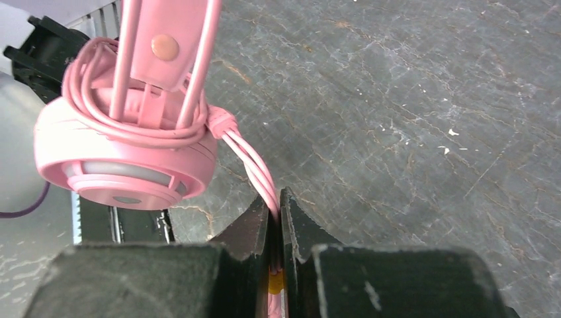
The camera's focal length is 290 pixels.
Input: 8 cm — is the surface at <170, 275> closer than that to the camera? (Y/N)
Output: Y
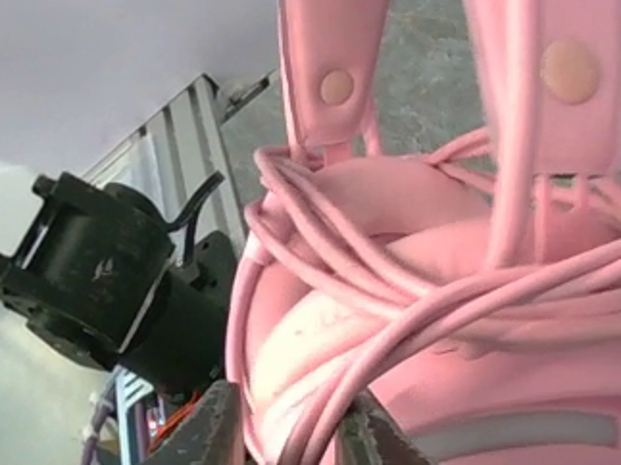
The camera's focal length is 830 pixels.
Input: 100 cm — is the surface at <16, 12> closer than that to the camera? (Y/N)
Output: Y
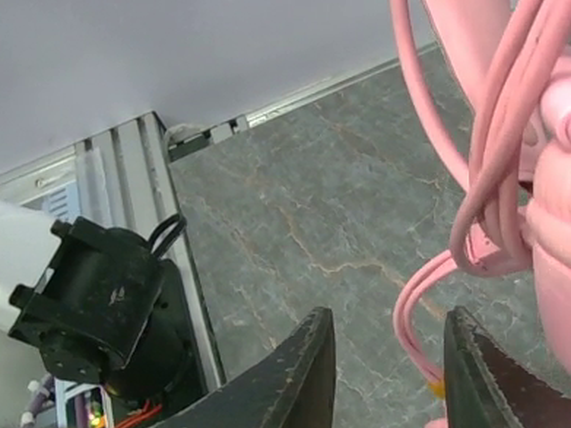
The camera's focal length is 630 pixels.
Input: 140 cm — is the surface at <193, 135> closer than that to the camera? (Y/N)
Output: Y
